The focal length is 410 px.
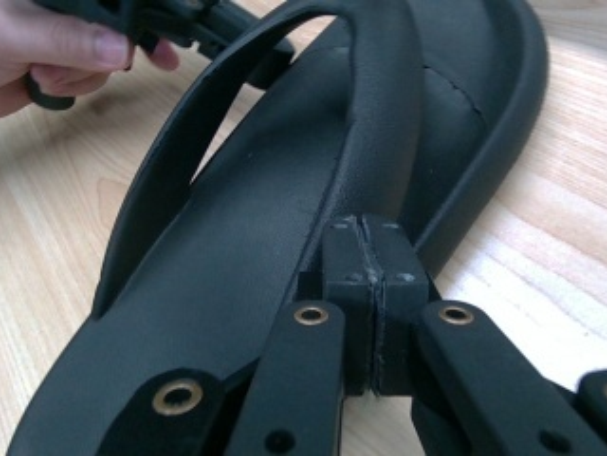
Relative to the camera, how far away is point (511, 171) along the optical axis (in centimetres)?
15.7

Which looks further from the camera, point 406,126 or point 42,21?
point 42,21

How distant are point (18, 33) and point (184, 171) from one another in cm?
9.8

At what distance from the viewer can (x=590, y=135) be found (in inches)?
5.99

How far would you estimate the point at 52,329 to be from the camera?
19.7 centimetres

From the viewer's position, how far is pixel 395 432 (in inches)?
5.04

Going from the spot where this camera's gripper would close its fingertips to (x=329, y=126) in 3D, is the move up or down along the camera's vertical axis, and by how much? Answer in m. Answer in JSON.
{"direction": "up", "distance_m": 0.049}

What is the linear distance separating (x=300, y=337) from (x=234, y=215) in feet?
0.376

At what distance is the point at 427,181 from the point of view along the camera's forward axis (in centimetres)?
14.9

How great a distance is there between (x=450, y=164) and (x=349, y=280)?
0.314ft

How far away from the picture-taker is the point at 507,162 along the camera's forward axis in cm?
14.3

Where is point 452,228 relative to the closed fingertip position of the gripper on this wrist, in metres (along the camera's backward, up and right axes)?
(-0.016, 0.006, 0.032)

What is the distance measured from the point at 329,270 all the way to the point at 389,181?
41mm

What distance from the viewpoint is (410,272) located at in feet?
0.254

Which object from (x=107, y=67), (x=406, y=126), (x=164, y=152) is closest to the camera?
(x=406, y=126)

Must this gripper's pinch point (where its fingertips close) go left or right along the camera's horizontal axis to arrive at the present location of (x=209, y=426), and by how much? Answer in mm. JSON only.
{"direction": "left", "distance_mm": 27}

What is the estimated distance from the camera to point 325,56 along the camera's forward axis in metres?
0.193

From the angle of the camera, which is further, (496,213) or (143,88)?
(143,88)

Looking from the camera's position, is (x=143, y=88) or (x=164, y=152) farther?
(x=143, y=88)

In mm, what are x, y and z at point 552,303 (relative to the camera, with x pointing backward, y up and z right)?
(-130, -24, 81)

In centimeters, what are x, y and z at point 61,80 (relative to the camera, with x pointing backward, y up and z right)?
(-21.4, 7.4, -12.2)

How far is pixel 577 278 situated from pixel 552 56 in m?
0.106

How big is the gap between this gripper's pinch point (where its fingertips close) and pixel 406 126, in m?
0.040

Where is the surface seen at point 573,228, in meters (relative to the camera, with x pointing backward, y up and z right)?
(-0.138, 0.000, 0.094)

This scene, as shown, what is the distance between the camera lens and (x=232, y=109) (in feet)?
0.754

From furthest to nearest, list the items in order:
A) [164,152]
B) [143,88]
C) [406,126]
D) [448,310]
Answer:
[143,88] > [164,152] > [406,126] > [448,310]

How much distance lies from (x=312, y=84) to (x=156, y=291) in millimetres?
113
